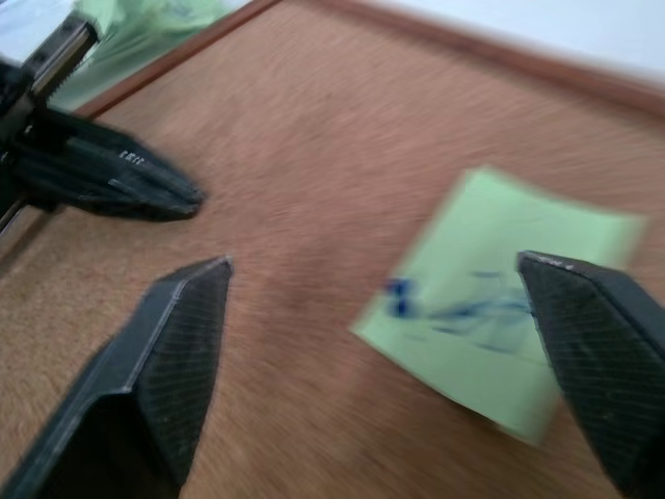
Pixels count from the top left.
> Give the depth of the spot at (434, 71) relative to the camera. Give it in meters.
0.198 m.
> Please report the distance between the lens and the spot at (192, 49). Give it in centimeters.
26.3 cm from the camera.
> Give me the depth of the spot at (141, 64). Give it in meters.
It's roughly 0.275 m from the lens.
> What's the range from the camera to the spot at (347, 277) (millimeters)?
142 mm.
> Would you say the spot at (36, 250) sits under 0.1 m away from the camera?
no
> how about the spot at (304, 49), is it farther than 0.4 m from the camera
no
